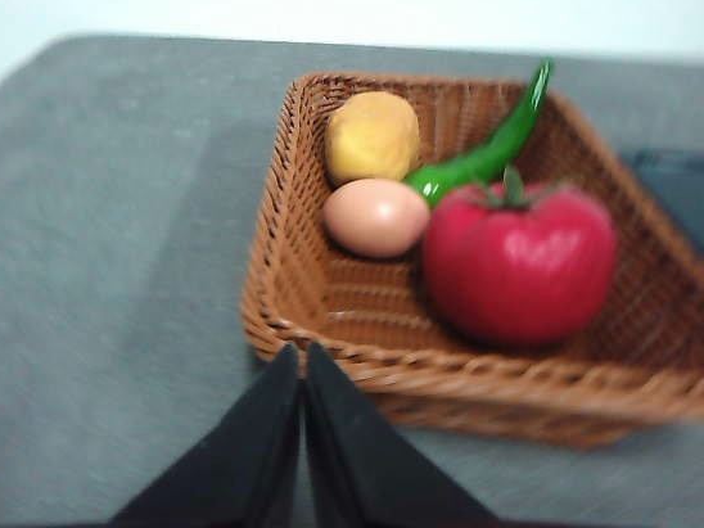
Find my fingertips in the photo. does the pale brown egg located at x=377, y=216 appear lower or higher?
higher
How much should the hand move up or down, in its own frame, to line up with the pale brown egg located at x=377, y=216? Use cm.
down 3.5 cm
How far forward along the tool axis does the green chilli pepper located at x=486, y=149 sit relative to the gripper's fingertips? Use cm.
27.1 cm
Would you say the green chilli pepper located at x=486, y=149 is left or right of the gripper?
right
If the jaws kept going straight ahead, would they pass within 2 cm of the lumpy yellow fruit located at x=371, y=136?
no
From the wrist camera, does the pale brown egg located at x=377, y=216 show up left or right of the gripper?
right
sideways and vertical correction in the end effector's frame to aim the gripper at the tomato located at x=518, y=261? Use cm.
right 8.7 cm, down 2.8 cm
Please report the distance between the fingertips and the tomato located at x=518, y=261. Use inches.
5.7 in
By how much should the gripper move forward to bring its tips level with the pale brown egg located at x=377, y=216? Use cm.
18.4 cm
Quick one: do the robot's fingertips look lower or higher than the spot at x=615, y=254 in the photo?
lower
